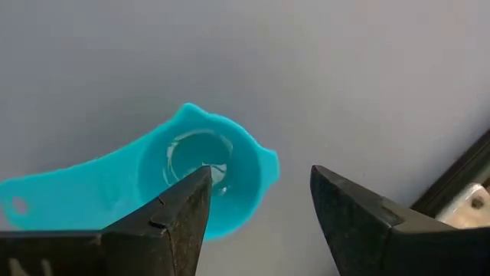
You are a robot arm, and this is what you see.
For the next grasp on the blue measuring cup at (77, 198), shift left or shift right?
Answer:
Left, judging by the image.
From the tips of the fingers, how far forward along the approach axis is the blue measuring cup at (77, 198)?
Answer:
1.3 cm.
